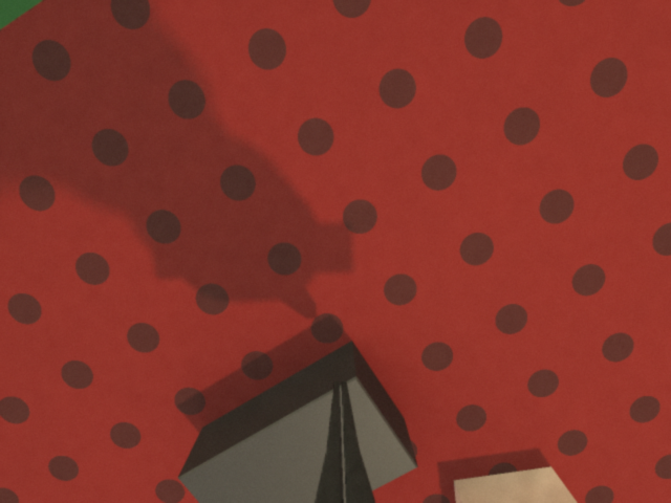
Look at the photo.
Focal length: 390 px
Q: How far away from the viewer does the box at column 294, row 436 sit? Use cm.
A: 17.6 cm
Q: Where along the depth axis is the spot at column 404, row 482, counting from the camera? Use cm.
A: 22.7 cm
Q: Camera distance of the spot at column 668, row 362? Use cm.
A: 21.1 cm
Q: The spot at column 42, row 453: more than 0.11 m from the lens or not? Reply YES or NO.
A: YES
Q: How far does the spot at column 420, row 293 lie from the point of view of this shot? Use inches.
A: 7.9 in
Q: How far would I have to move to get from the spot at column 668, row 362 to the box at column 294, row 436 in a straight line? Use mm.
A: 206 mm
